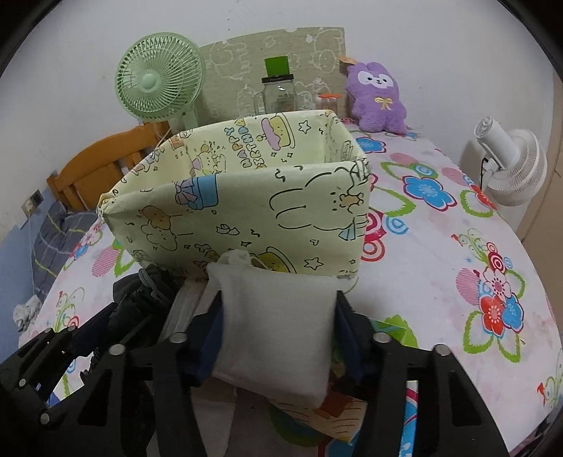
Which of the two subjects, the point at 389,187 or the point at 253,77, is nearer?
the point at 389,187

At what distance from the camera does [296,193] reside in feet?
0.358

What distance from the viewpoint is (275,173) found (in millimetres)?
103

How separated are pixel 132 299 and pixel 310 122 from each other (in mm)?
235

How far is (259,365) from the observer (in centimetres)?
9.2

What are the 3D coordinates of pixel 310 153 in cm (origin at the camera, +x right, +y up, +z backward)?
(3.5, 10.1, -23.3)

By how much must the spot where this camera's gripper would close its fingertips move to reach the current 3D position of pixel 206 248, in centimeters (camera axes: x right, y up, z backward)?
(-5.3, 3.1, -1.8)

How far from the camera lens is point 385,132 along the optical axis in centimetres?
41.1

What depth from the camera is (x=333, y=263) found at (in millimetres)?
150

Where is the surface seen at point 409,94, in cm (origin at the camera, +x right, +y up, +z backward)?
(37.6, 42.5, -43.7)

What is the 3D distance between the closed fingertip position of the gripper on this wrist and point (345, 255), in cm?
5.3

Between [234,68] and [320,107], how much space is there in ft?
0.880

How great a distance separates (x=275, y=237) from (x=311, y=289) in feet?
0.136

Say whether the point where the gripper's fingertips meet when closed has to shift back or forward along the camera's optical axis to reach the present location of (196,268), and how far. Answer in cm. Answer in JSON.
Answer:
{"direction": "forward", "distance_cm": 3.6}

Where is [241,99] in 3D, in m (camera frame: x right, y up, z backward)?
(-0.110, 0.402, -0.516)

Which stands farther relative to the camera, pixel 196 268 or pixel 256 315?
pixel 196 268

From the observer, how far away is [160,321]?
0.124 meters

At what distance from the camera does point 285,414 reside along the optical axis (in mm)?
100

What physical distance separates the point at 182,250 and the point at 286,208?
8.6 centimetres

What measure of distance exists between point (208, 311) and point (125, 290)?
103 millimetres

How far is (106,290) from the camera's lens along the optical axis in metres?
0.191

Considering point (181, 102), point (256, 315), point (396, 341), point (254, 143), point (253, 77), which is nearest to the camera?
point (396, 341)

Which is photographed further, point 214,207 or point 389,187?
point 389,187

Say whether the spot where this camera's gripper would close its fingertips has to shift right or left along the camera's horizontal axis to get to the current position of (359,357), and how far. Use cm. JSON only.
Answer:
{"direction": "right", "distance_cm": 2.8}

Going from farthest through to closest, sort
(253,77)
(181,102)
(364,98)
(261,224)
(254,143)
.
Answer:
1. (253,77)
2. (364,98)
3. (181,102)
4. (254,143)
5. (261,224)

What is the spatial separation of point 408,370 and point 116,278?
0.281 meters

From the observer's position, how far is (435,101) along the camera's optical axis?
1.398ft
